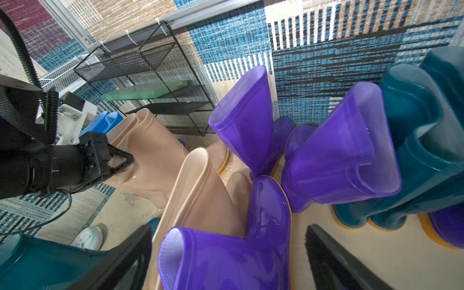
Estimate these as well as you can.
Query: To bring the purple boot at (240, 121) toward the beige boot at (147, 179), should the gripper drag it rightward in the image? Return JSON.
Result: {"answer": "no"}
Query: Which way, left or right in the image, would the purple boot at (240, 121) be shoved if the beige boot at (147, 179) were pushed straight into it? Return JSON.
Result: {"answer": "right"}
